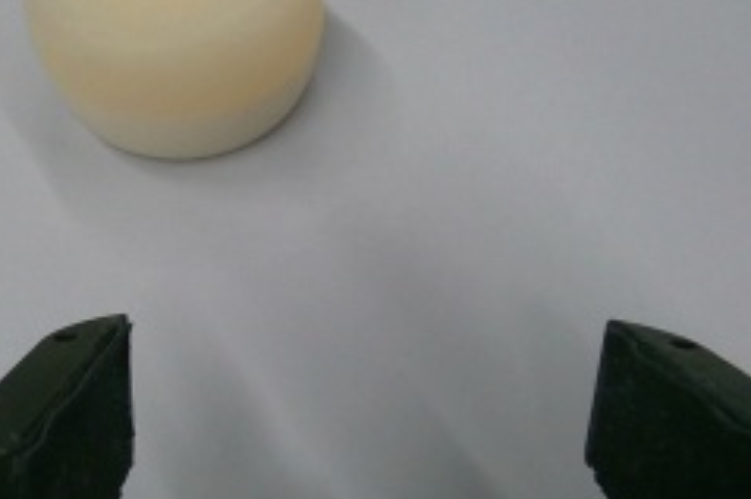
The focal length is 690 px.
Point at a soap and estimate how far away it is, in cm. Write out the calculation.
Position in the image: (171, 29)
Endpoints: (36, 45), (318, 45)
Size in pixels = 318 - 36 = 282 px
True size ~ 6.1 cm
Depth = focal length * true size / size in pixels = 690 * 6.1 / 282 = 14.9 cm
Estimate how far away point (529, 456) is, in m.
0.13
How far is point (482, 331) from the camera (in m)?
0.14
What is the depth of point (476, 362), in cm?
13.6
